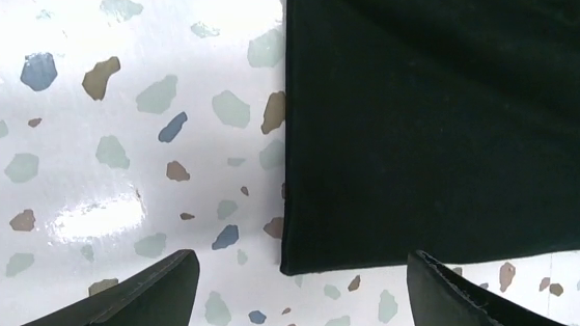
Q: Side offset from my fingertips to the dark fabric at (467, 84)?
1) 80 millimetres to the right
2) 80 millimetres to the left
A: 1
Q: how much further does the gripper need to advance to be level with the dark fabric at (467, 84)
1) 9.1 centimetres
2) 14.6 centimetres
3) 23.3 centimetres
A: 1
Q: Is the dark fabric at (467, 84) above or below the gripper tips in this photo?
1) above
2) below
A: 1
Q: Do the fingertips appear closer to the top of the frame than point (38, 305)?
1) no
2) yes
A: 2
